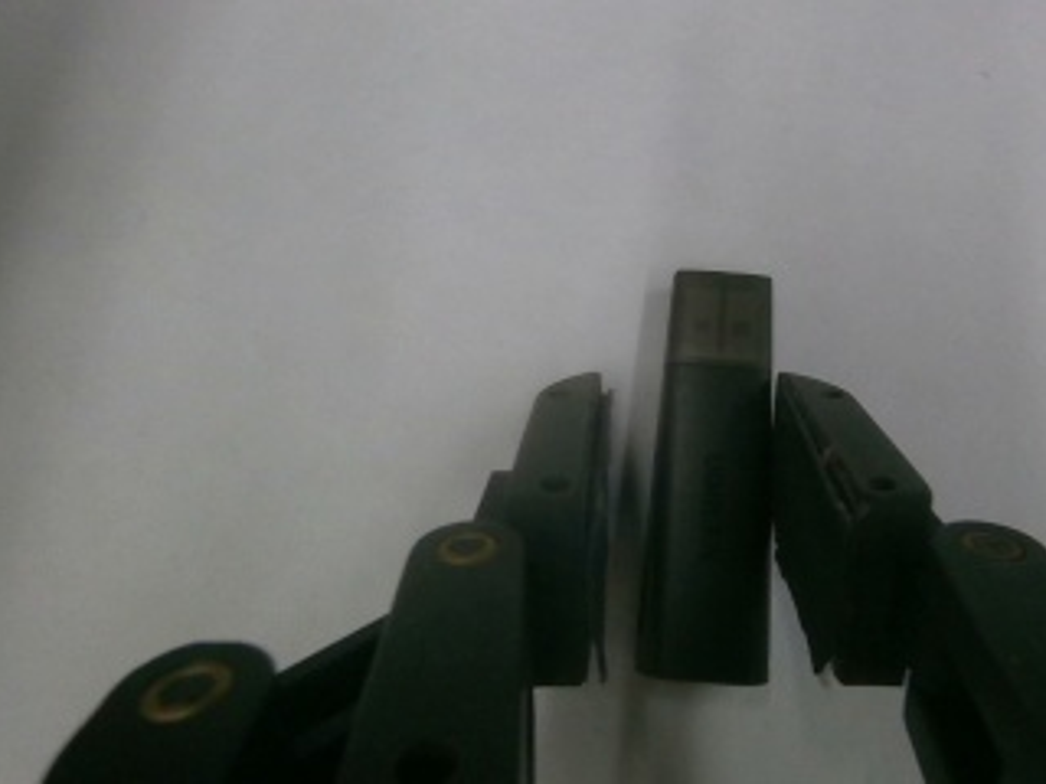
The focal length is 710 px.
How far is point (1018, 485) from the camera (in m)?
0.11
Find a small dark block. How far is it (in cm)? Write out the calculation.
Pixel: (710, 491)
Edge pixels: (656, 476), (770, 479)
Span in pixels = sqrt((770 - 656)^2 + (479 - 476)^2) = 114 px
True span: about 1.5 cm
Depth = focal length * true span / span in pixels = 710 * 1.5 / 114 = 9.3 cm
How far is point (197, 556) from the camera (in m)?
0.10
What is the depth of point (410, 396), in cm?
11.2
